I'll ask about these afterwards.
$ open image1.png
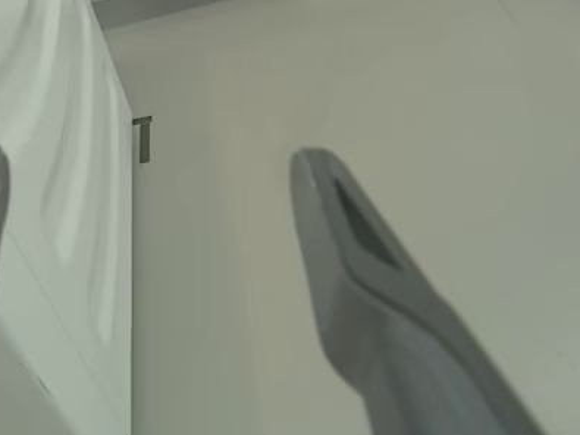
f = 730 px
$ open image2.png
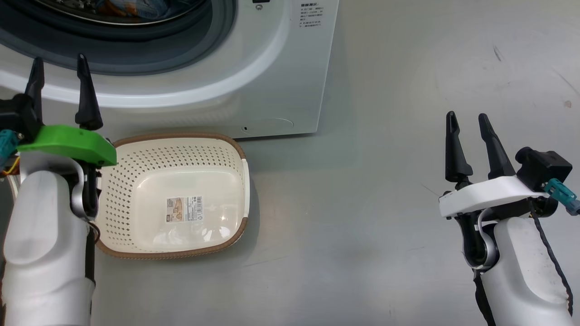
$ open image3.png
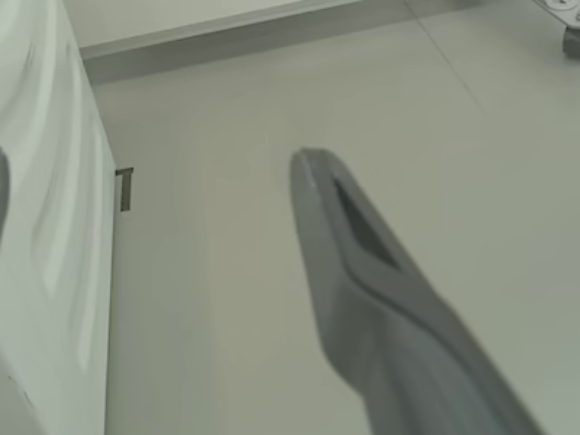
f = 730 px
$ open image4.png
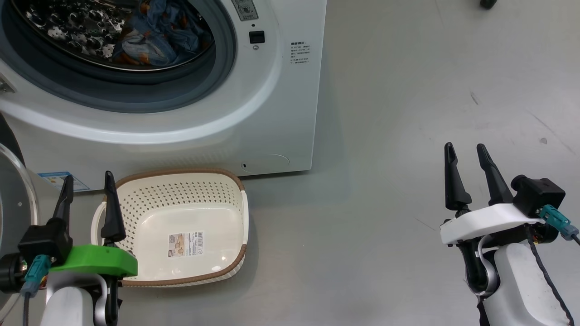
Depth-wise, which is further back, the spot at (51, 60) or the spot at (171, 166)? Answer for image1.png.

spot at (171, 166)

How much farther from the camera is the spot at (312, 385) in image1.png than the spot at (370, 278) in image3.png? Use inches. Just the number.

18.8

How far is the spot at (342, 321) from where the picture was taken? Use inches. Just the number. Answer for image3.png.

3.7

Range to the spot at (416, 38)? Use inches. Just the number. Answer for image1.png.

34.5

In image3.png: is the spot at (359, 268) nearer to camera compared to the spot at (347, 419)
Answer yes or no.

Yes

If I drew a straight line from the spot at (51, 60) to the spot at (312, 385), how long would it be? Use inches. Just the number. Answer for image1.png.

12.4

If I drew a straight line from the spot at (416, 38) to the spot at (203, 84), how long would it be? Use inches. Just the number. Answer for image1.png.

9.9

